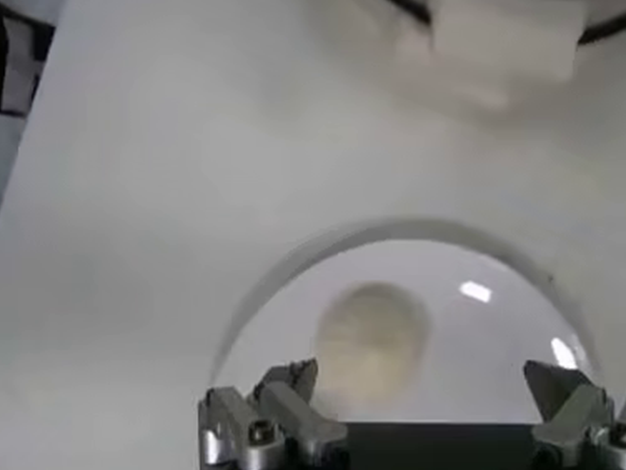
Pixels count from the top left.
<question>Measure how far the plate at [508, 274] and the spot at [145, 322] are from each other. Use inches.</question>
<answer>about 11.3 inches</answer>
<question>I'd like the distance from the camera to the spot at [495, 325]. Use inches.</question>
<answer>about 16.8 inches</answer>
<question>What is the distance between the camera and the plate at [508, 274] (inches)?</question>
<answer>about 16.8 inches</answer>
